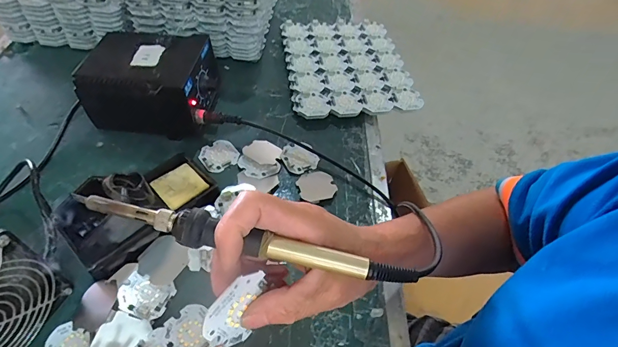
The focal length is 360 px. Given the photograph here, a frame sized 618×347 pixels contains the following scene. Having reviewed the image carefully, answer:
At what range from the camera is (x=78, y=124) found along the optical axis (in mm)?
480

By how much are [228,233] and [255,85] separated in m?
0.402

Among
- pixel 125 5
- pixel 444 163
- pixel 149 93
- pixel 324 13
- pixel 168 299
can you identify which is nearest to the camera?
pixel 168 299

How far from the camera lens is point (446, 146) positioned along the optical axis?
5.144 ft

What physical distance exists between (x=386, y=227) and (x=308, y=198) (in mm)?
169

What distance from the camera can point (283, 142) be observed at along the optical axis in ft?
1.587

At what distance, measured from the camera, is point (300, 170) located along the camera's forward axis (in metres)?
0.462

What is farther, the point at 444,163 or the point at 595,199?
the point at 444,163

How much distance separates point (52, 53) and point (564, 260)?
0.710 metres

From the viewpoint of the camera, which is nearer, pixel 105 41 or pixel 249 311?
pixel 249 311

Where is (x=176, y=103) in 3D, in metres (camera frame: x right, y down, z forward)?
(-0.159, -0.084, 0.431)

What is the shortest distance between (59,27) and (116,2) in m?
0.105

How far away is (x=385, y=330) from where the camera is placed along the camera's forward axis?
353mm

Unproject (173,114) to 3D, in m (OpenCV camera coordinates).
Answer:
(-0.168, -0.073, 0.448)

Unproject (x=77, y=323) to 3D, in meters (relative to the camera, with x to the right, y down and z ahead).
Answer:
(-0.211, 0.136, 0.327)

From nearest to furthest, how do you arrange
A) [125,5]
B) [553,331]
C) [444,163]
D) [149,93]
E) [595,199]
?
[553,331] → [595,199] → [149,93] → [125,5] → [444,163]

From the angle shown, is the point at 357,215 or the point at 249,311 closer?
the point at 249,311

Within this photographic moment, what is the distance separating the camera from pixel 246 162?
457mm

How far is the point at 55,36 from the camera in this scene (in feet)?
1.833

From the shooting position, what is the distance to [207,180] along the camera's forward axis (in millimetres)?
417

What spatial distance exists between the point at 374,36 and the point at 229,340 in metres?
0.566

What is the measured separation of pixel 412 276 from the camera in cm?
21.6

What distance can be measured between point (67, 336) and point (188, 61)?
0.309 meters
